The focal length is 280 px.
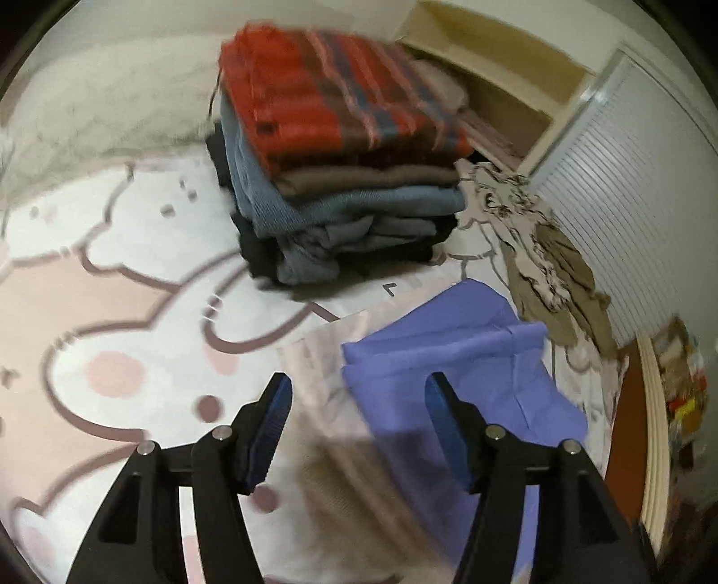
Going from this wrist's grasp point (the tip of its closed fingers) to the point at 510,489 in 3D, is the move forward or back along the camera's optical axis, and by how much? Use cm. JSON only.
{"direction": "back", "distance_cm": 8.2}

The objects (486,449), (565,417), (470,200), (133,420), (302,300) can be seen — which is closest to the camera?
(486,449)

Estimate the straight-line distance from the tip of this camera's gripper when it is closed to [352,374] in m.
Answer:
0.040

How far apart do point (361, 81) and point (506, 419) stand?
341mm

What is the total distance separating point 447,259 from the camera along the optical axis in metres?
0.459

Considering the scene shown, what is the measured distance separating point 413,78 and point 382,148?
0.485 ft

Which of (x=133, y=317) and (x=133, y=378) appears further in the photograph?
(x=133, y=317)

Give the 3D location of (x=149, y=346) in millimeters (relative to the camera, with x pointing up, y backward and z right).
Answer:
(-35, -198, -189)

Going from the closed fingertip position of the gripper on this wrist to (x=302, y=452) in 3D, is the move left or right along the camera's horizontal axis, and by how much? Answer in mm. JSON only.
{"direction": "left", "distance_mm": 43}

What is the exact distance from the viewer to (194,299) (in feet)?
0.799

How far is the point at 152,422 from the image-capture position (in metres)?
0.166

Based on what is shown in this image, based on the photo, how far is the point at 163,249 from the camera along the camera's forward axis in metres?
0.255

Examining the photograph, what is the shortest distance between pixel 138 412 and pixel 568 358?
659 millimetres

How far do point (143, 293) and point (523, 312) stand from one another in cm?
57.4

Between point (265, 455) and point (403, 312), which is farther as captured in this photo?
point (403, 312)

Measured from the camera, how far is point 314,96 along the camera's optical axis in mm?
190

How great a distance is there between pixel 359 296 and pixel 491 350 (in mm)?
180

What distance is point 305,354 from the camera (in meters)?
0.186

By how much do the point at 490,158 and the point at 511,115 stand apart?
0.863 ft

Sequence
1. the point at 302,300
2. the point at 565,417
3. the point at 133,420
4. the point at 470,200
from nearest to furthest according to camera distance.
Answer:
1. the point at 133,420
2. the point at 565,417
3. the point at 302,300
4. the point at 470,200

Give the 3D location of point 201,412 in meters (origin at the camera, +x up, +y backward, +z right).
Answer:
(-0.086, -0.191, -0.128)

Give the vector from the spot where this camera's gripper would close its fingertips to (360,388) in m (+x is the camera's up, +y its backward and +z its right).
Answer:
(-0.015, -0.035, 0.003)

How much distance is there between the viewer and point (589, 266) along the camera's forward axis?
64.9 cm

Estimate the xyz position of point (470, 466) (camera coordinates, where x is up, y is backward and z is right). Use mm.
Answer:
(-43, -62, 31)

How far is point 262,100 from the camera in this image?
0.561ft

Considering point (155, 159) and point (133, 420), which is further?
point (155, 159)

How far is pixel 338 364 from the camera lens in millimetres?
181
